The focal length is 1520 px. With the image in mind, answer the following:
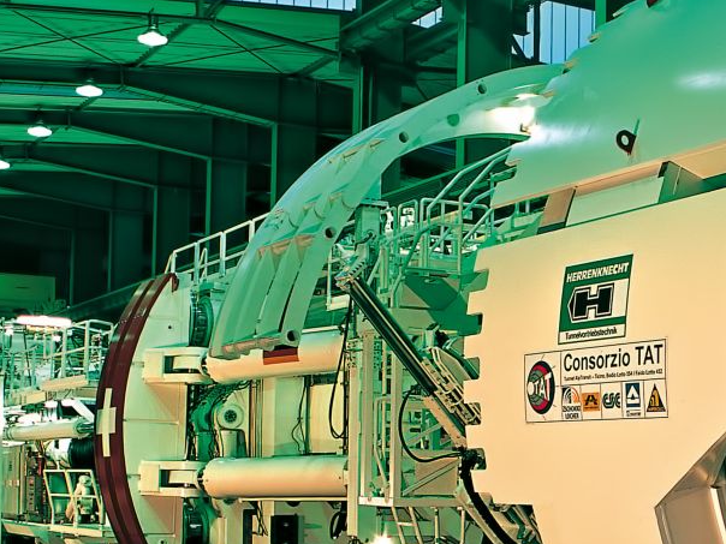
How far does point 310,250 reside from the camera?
14.7 metres

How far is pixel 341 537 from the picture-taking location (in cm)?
1596

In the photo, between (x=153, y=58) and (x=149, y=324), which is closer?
(x=149, y=324)

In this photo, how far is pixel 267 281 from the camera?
15.8 m

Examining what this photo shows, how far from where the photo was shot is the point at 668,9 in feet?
26.9

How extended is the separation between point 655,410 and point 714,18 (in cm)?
212

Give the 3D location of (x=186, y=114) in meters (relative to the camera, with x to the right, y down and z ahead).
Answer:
(-4.05, -3.69, 36.80)

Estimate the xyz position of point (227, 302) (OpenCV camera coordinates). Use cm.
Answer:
(-142, 33, 1668)

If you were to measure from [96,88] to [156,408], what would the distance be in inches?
560

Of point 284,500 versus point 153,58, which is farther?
point 153,58

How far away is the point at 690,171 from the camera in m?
7.20

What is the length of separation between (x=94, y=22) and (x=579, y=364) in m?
21.2

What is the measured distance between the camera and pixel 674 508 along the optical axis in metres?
6.87

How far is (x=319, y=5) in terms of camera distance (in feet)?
90.8

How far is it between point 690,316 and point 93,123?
29678 mm

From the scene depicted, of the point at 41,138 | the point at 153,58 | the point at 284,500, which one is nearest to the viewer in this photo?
the point at 284,500

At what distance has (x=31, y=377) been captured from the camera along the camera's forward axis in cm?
2403

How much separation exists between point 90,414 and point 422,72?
11.4 meters

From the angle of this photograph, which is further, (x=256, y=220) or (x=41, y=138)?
(x=41, y=138)

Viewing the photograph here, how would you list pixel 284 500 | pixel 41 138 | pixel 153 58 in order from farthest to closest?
pixel 41 138, pixel 153 58, pixel 284 500

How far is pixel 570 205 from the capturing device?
795 cm

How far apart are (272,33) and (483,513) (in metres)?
19.0

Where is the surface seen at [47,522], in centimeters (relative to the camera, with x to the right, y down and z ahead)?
(-448, 363, 2262)
